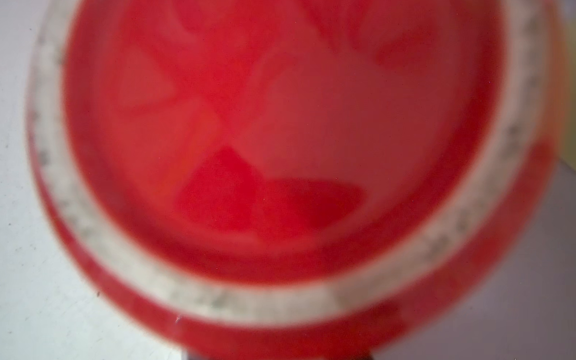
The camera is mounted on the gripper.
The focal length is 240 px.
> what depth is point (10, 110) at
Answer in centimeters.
14.7cm
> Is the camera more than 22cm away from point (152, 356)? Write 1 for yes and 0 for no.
0
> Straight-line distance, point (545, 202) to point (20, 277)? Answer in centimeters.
25.6cm
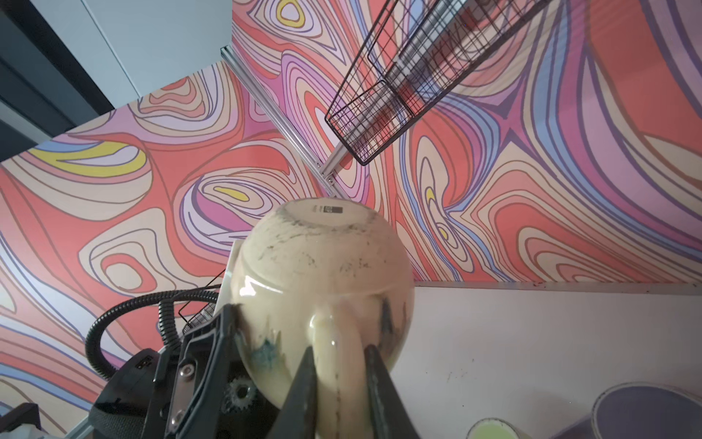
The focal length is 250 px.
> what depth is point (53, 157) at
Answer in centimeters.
60.8cm
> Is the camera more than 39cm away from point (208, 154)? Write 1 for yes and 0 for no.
1
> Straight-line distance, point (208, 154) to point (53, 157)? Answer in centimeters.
34.7cm
